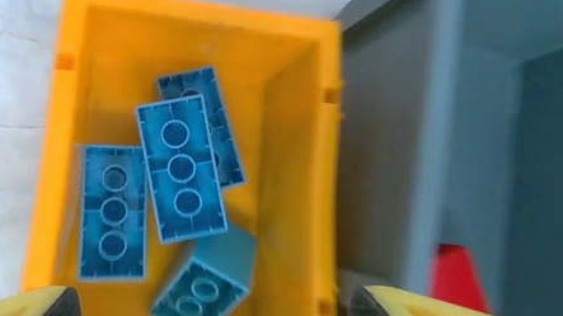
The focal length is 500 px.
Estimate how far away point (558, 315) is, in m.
0.26
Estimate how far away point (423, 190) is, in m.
0.18
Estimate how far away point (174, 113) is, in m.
0.23
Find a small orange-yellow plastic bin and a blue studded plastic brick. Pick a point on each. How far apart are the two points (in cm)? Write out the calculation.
Small orange-yellow plastic bin: at (123, 37), depth ~ 22.6 cm
Blue studded plastic brick: at (188, 206), depth ~ 23.0 cm
Offset in the image plane ~ 8.2 cm
Depth offset = 23.0 - 22.6 = 0.4 cm
Total distance = sqrt(offset in the image plane**2 + depth offset**2) = sqrt(8.2**2 + 0.4**2) = 8.2 cm
